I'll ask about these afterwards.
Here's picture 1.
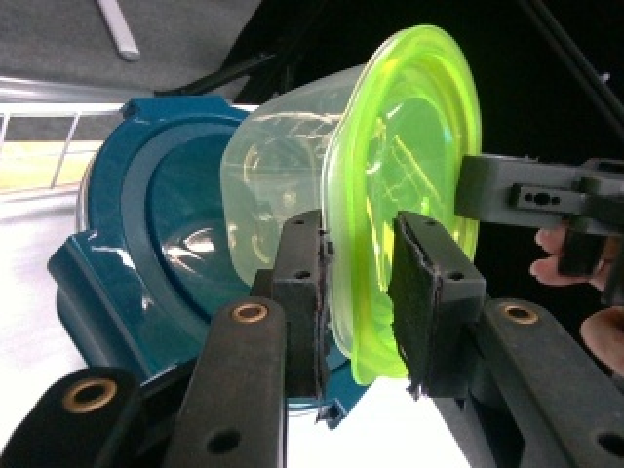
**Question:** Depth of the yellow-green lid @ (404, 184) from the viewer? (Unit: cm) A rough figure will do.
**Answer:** 16

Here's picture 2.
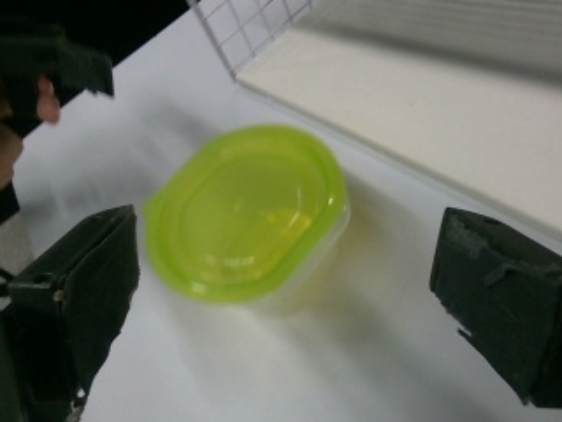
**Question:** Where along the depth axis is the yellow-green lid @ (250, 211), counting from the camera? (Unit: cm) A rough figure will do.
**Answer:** 19

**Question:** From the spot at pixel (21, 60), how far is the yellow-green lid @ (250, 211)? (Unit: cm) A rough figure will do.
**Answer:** 17

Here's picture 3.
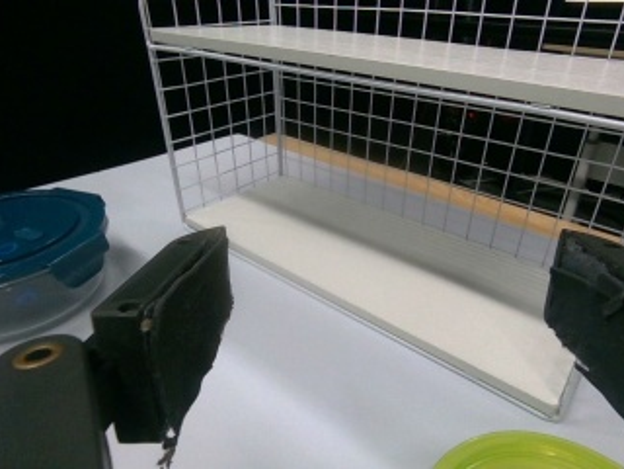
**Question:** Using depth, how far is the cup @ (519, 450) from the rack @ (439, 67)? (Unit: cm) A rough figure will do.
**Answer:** 20

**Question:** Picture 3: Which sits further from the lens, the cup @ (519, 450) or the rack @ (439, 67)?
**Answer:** rack

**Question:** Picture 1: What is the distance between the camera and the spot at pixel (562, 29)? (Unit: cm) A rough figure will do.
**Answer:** 102

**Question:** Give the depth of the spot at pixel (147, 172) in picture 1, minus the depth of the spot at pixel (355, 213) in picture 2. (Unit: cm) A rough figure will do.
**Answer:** -7

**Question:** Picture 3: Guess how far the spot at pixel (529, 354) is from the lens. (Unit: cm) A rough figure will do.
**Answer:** 29

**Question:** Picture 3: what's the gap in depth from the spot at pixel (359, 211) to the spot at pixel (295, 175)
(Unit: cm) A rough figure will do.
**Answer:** 13

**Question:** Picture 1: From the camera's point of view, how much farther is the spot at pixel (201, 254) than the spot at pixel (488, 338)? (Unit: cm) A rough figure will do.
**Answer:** 9

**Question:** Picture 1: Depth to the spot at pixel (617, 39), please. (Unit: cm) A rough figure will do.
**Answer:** 96

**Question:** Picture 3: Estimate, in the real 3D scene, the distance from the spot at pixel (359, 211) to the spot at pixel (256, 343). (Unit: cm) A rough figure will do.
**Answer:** 21

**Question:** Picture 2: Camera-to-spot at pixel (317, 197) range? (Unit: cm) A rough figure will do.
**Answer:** 18

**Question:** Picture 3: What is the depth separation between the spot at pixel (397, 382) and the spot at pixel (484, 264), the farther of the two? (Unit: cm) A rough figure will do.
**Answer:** 9

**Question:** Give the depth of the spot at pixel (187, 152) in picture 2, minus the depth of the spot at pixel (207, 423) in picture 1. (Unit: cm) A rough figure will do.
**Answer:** 28

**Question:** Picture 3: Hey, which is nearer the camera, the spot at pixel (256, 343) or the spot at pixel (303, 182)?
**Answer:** spot at pixel (256, 343)

